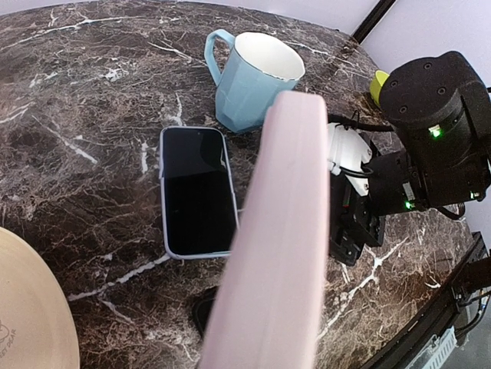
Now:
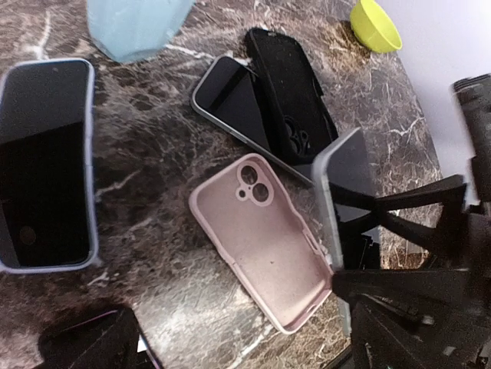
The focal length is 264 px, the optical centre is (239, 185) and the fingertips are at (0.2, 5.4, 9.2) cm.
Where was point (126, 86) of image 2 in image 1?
[242, 148]
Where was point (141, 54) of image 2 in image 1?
[249, 129]
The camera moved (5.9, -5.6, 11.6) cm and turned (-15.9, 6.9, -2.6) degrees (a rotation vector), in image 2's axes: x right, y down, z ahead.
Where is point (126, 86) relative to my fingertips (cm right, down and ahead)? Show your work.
Match in image 1: (242, 148)
Lens distortion: too large to triangulate
Depth by eye ≈ 18.6 cm
Right of the camera ≈ -8.9 cm
Down from the camera ≈ -7.8 cm
From the fingertips = (right, down, depth) − fingertips = (-8.9, -7.8, 18.6) − (0.2, 5.4, 9.2) = (-9.1, -13.2, 9.4) cm
Between the fingers? no
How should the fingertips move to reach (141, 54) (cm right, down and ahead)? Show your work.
Match in image 1: (249, 129)
Lens distortion: too large to triangulate
Depth by eye ≈ 18.0 cm
Right of the camera ≈ -7.7 cm
Down from the camera ≈ -10.2 cm
From the fingertips = (right, down, depth) − fingertips = (-7.7, -10.2, 18.0) − (0.2, 5.4, 9.2) = (-7.9, -15.6, 8.8) cm
Between the fingers? no
